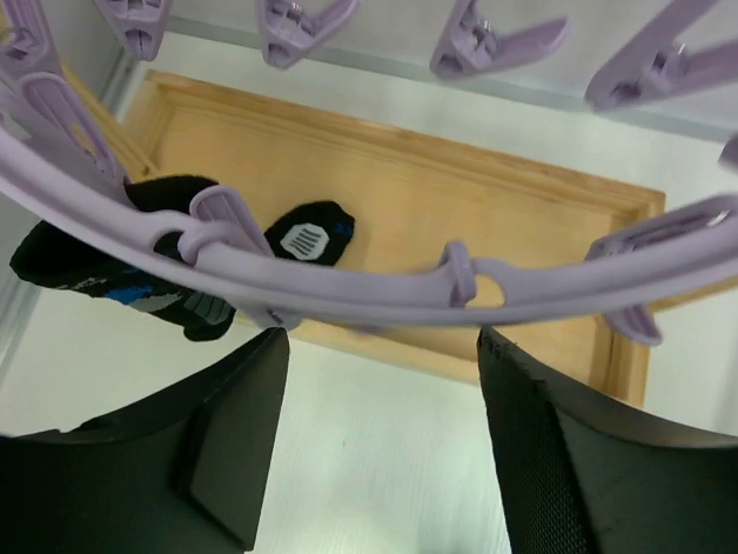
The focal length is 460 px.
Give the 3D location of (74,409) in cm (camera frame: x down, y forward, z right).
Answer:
(13.2, 45.5, -29.3)

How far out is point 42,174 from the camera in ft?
0.345

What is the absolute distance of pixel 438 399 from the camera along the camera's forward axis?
458 mm

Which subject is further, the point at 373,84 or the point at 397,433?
the point at 373,84

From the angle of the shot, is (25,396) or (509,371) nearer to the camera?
(509,371)

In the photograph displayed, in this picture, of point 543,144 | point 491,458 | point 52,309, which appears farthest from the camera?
point 543,144

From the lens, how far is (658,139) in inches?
21.33

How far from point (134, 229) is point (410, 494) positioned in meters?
0.409

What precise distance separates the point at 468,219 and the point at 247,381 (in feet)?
1.423

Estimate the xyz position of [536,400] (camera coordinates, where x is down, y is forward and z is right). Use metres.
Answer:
(0.024, 0.089, 0.033)

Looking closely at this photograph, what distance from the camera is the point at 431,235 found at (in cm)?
50.1

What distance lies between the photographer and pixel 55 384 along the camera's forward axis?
1.514ft

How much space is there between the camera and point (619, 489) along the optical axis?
5.6 centimetres

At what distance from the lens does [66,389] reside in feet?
1.510

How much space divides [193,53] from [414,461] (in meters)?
0.546

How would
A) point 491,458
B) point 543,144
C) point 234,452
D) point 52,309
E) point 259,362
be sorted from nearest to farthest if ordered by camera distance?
point 234,452 < point 259,362 < point 491,458 < point 52,309 < point 543,144

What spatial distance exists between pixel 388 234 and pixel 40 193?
0.409 metres

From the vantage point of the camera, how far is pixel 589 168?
532 mm

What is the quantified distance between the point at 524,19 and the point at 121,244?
20.23 inches

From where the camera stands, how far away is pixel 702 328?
1.565 feet

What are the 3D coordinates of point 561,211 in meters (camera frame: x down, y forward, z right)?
(-0.073, 0.508, 0.215)

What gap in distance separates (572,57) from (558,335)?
31.4cm

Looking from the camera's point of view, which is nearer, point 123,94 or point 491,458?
point 491,458
